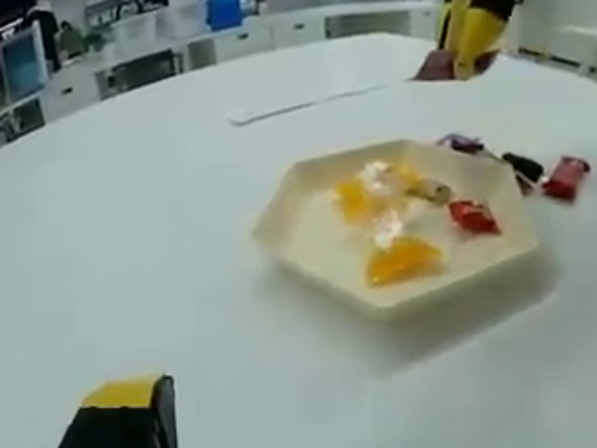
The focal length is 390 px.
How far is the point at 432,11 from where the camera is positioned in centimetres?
285.1

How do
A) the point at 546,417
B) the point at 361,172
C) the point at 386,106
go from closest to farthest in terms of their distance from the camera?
the point at 546,417, the point at 361,172, the point at 386,106

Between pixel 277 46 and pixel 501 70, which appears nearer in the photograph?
pixel 501 70

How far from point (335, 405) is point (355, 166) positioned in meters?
0.23

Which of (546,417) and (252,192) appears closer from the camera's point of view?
(546,417)

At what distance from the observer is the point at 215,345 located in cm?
24.1

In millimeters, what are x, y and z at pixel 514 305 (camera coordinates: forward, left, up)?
(221, -140, -55)

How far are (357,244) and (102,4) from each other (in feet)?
22.33

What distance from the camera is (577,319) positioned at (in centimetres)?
19.7

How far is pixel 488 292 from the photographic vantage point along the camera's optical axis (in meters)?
0.24

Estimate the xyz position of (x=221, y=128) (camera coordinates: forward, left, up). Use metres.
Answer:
(0.581, 0.124, 0.146)

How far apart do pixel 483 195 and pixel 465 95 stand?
357 mm

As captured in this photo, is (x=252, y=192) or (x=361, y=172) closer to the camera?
(x=361, y=172)

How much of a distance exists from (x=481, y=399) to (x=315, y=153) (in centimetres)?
33.9

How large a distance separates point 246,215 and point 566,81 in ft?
2.47

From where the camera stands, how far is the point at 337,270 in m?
0.27

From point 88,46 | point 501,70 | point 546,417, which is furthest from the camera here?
point 88,46

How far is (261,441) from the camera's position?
0.593ft

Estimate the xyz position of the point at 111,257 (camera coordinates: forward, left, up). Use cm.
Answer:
(34.0, 18.2, -3.2)

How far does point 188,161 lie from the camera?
494mm

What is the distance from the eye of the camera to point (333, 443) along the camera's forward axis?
17.4cm

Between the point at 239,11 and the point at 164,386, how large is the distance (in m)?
2.66

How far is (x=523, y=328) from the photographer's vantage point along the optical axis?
0.20 metres
